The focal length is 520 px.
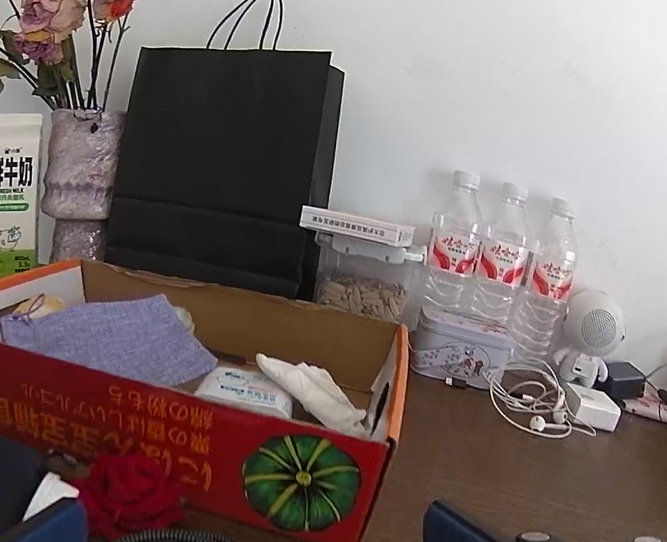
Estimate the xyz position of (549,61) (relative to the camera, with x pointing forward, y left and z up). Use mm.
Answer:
(609, -289, 288)

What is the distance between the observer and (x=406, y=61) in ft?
2.103

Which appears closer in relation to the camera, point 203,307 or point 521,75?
point 203,307

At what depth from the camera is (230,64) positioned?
0.577 metres

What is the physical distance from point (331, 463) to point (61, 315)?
0.741 feet

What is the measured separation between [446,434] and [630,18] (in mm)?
620

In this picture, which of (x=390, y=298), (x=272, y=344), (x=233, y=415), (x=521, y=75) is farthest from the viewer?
(x=521, y=75)

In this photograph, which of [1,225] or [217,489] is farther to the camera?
[1,225]

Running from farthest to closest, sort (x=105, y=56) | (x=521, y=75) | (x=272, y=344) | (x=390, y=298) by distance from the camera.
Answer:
1. (x=105, y=56)
2. (x=521, y=75)
3. (x=390, y=298)
4. (x=272, y=344)

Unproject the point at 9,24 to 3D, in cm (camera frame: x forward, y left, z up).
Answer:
(72.6, 54.1, 48.1)

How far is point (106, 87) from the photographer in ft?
2.120

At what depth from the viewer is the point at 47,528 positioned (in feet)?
0.287

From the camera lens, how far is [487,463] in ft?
1.242

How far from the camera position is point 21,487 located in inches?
7.29

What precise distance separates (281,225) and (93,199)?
9.98 inches

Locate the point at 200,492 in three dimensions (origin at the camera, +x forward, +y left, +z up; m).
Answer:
(0.250, 0.069, -0.116)

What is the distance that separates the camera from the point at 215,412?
0.783ft

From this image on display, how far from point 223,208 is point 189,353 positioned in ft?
0.875

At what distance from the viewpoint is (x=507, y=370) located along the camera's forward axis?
0.588 metres

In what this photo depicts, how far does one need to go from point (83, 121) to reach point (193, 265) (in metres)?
0.240

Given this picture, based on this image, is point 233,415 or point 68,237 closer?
point 233,415

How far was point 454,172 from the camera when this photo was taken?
0.651m

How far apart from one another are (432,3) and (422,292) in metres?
0.388
